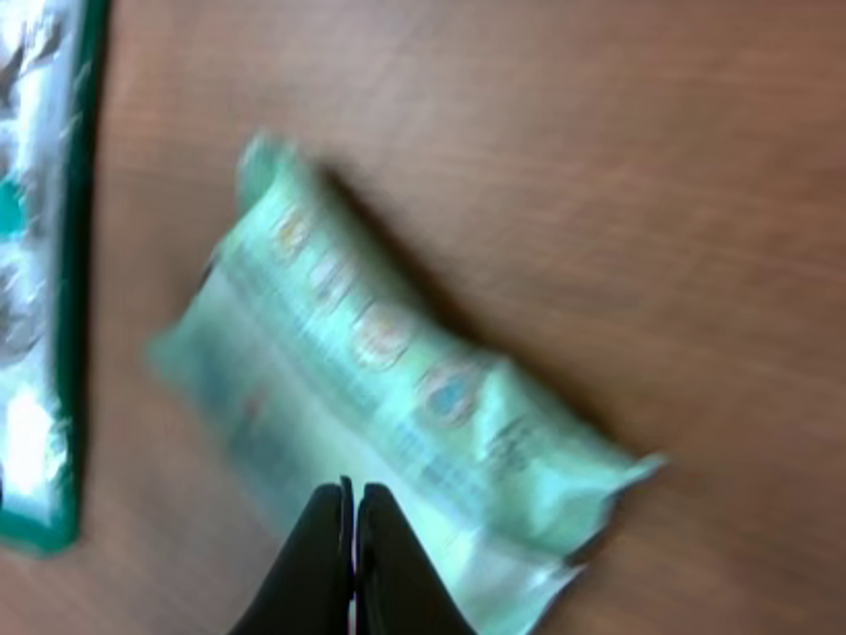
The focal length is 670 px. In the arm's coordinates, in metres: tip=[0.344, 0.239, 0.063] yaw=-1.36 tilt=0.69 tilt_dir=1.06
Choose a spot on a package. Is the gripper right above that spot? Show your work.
Package: pixel (334, 387)
Where the gripper would land: (484, 441)
Gap right in the picture ≈ -0.037 m
Gap up in the picture ≈ 0.008 m
Picture right, in the arm's axes = (cos(yaw), sin(yaw)) = (cos(-1.36), sin(-1.36)) = (0.209, -0.978)
Picture up, in the arm's axes = (-sin(yaw), cos(yaw)) = (0.978, 0.209)
Move = gap right × picture right + gap up × picture up = -0.037 × (0.209, -0.978) + 0.008 × (0.978, 0.209) = (0.000, 0.038) m
Goal = tip + move = (0.344, 0.239) + (0.000, 0.038) = (0.344, 0.277) m
Length of the move = √(0.000² + 0.038²) = 0.038 m
Lined up (within 0.02 m)? 0.038 ≥ 0.02, so no
